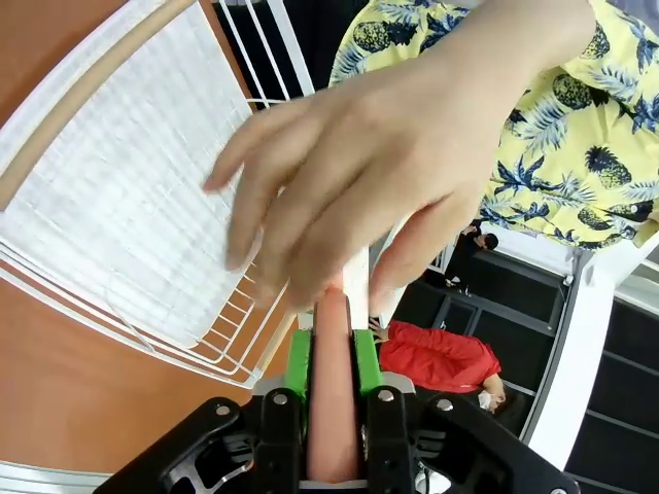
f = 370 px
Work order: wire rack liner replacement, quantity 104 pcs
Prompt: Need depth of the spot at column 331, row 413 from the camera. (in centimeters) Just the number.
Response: 10.5

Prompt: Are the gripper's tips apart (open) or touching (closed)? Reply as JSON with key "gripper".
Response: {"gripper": "open"}

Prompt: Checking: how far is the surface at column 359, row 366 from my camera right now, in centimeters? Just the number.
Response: 12.1

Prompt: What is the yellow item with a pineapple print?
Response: It is a piece of clothing worn by a person.

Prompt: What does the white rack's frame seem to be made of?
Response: It seems to be made of coated metal wire.

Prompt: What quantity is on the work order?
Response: 104 pcs

